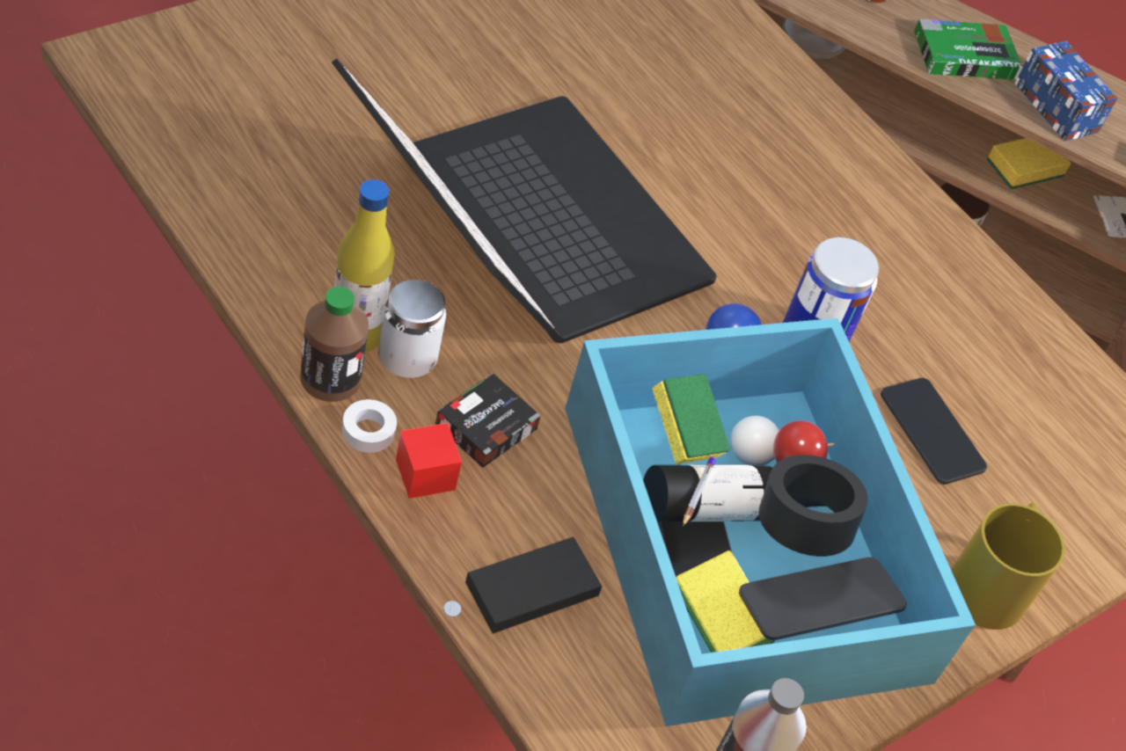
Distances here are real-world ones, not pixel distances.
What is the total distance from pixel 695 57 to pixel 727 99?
0.087 metres

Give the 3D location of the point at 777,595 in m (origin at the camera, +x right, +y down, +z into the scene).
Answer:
(0.217, 0.223, 1.763)

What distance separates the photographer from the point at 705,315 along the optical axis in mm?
2089

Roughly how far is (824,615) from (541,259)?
0.581 meters

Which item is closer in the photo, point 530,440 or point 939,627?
point 939,627

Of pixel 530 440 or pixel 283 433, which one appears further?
pixel 283 433

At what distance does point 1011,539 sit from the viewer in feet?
6.203

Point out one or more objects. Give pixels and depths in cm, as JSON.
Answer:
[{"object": "mug", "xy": [1017, 547], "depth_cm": 189.4}]

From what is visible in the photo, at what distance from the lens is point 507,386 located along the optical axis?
6.340ft

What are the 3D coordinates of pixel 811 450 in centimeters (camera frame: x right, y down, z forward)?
(26.6, 8.0, 186.4)

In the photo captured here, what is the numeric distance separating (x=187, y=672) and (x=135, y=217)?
3.000 ft

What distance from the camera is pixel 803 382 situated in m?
2.020

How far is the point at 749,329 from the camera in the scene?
75.69 inches

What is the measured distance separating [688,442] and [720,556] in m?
0.121

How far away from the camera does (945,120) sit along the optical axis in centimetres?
274.4

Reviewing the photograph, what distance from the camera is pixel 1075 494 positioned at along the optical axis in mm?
2014

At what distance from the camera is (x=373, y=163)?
2.150 metres

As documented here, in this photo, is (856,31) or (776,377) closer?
(776,377)
